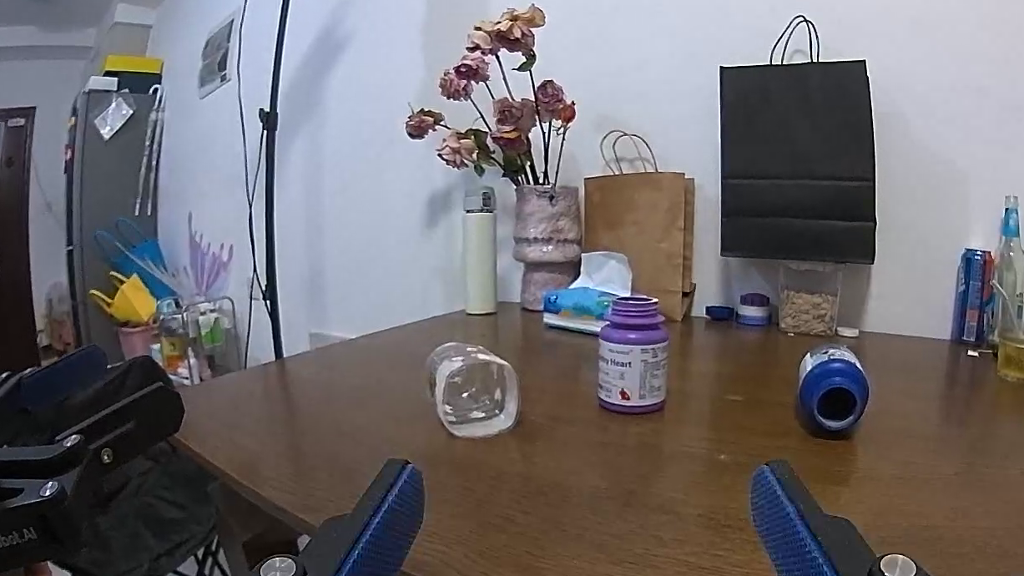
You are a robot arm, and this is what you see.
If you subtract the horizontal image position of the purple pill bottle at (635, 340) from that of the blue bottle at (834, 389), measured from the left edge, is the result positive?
Yes.
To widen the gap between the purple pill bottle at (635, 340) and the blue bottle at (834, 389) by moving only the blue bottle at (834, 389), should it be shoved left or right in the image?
Right.
